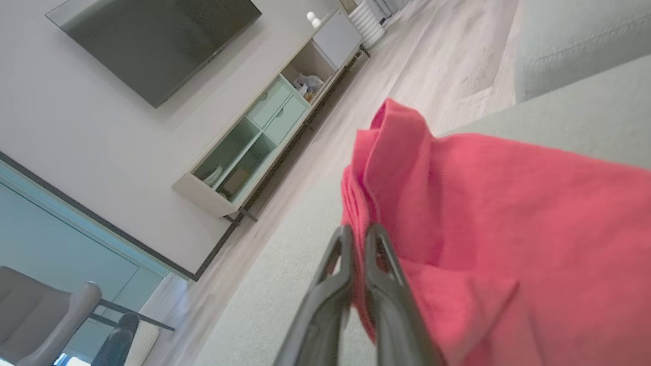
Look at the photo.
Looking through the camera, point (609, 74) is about 24.8 cm away.
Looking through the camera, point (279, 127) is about 227.6 cm away.
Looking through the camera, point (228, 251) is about 208.2 cm away.
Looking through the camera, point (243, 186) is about 216.6 cm away.
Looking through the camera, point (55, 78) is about 190.7 cm away.
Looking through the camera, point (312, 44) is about 263.6 cm away.
